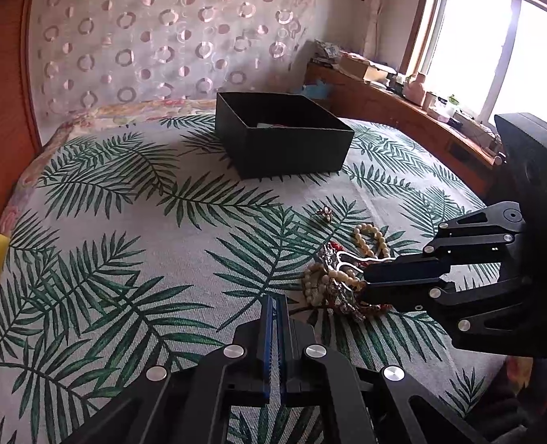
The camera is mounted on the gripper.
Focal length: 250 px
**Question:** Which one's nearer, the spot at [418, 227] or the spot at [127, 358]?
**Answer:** spot at [127, 358]

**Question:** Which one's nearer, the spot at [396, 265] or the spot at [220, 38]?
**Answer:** spot at [396, 265]

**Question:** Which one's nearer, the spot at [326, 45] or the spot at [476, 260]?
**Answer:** spot at [476, 260]

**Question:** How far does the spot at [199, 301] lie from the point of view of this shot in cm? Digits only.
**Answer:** 14.7

